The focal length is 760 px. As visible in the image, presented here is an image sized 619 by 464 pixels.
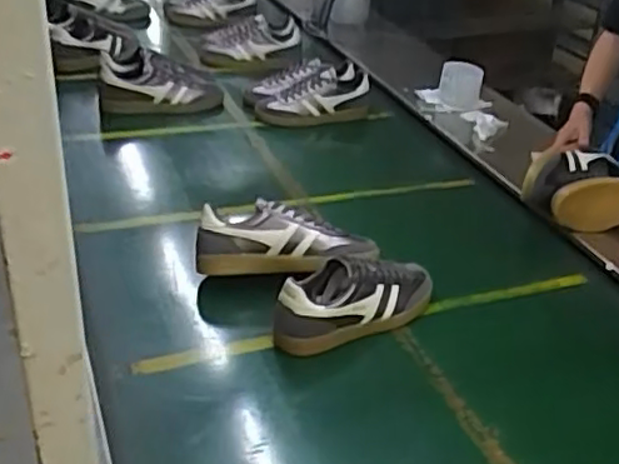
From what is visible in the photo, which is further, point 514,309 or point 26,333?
point 514,309

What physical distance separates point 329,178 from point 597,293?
2.303 feet

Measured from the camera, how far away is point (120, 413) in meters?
0.91

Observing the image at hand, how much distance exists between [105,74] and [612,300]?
1.11 meters

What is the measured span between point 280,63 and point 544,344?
1131mm

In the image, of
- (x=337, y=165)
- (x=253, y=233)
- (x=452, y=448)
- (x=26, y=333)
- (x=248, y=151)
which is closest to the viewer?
(x=26, y=333)

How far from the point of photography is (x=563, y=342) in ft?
3.50

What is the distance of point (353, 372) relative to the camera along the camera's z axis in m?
0.98

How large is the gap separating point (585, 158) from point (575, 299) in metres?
0.39

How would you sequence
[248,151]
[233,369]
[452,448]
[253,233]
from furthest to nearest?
[248,151]
[253,233]
[233,369]
[452,448]

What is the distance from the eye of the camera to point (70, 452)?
572mm

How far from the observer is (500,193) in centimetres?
141.3

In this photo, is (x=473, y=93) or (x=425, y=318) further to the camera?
(x=473, y=93)

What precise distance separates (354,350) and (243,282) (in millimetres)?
194

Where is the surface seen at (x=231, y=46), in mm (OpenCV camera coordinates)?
(-192, -465, 1933)

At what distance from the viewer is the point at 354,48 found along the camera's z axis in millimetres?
2077

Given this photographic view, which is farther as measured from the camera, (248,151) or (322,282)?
(248,151)

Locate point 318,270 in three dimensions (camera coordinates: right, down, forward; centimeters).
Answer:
(1.3, 5.3, 104.1)

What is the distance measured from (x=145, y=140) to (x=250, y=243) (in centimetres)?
54.1

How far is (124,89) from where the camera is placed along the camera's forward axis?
1.62 meters

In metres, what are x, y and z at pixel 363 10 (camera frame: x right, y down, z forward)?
(0.180, -0.738, 2.516)

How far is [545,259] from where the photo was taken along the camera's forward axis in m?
1.32

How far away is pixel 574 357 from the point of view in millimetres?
1051
